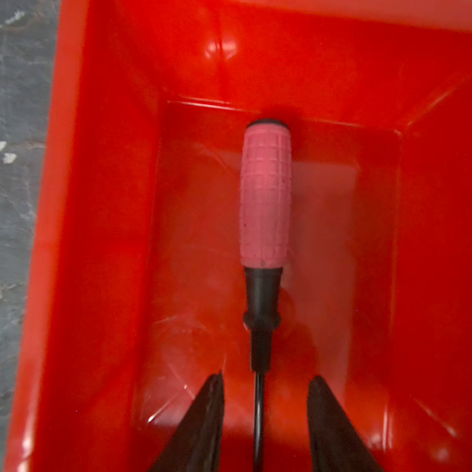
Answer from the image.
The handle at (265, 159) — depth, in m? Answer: 0.104 m.
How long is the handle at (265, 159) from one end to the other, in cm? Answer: 5.6 cm.
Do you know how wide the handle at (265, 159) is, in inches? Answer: 0.8 in.
